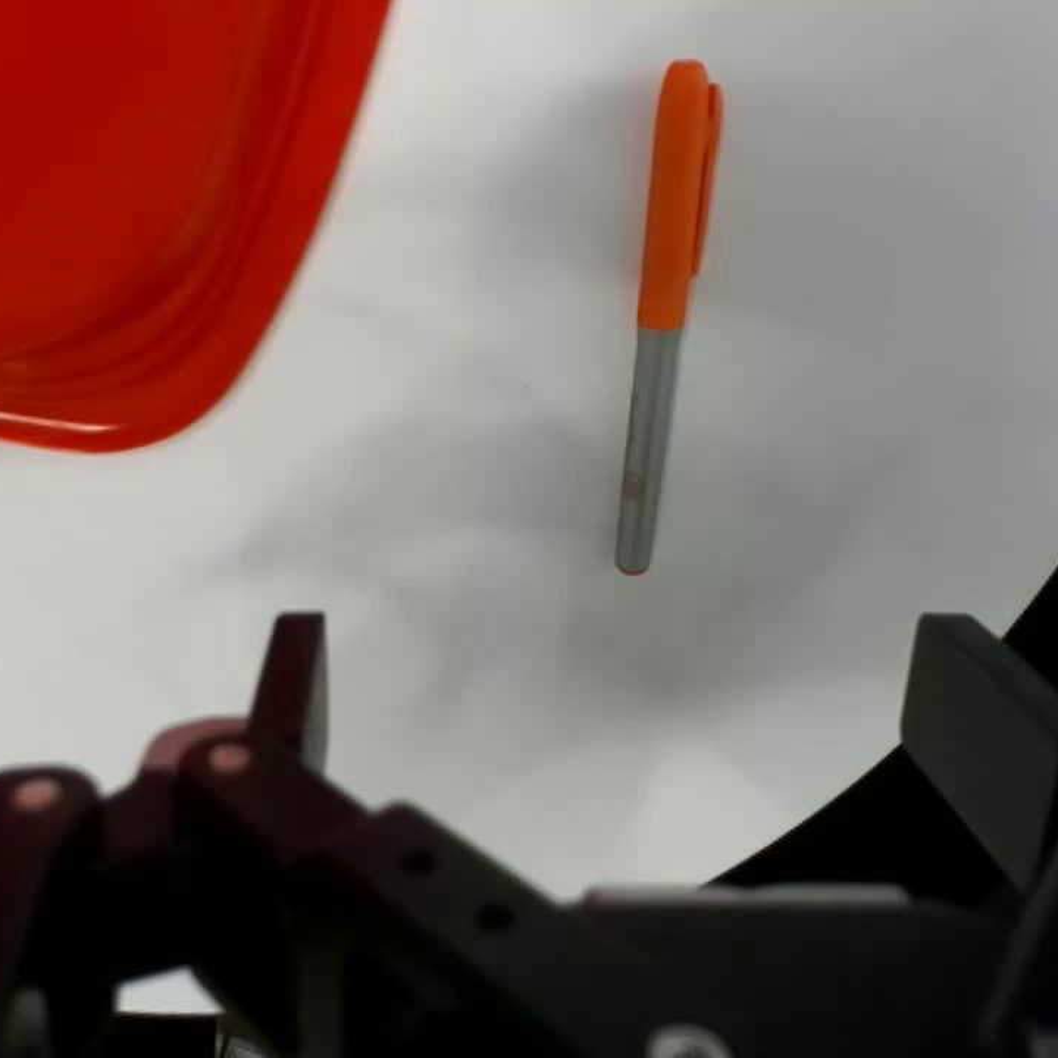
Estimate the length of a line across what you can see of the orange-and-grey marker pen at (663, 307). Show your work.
Real size: about 14.2 cm
Opposite edges: (628, 572), (696, 62)
Size in pixels = sqrt((696 - 628)^2 + (572 - 62)^2) = 515 px
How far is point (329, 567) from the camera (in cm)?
33.3
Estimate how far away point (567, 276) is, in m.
0.288
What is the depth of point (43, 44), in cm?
25.6
